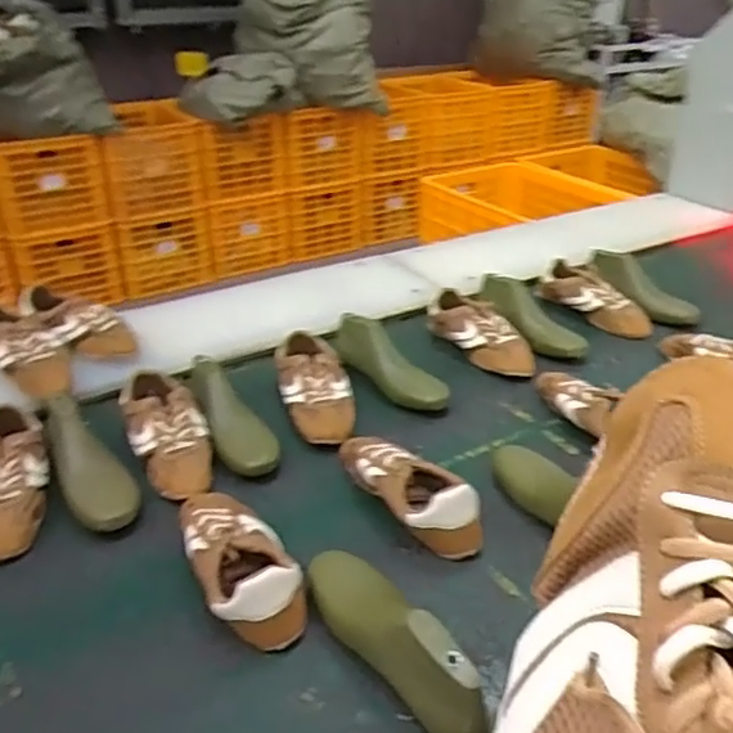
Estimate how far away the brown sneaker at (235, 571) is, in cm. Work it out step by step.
Edges: (188, 498), (293, 644)
Physical size across the line of sight ≈ 21.4 cm
Size in the image = √((293 − 188)² + (644 − 498)²) = 180 px
Focal length ≈ 740 px
Distance = focal length × physical size / size in the image = 740 × 21.4 / 180 = 88.0 cm
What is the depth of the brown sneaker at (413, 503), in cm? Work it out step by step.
Edges: (349, 438), (477, 554)
Physical size across the line of sight ≈ 23.2 cm
Size in the image = √((477 − 349)² + (554 − 438)²) = 173 px
Distance = focal length × physical size / size in the image = 740 × 23.2 / 173 = 99.2 cm
